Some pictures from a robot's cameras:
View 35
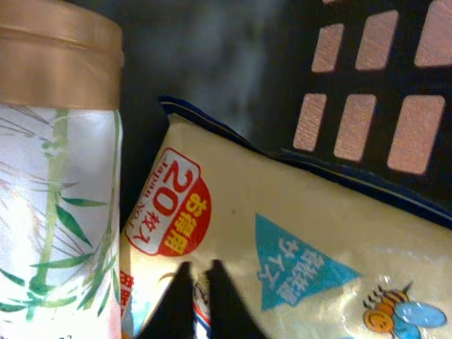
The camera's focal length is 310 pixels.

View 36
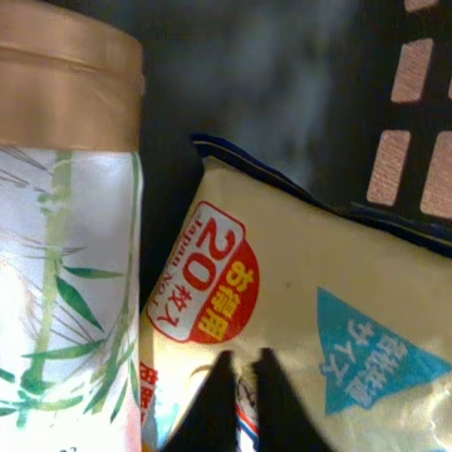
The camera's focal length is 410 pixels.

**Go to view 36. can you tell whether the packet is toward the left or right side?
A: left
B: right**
B

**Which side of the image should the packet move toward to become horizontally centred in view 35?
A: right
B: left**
B

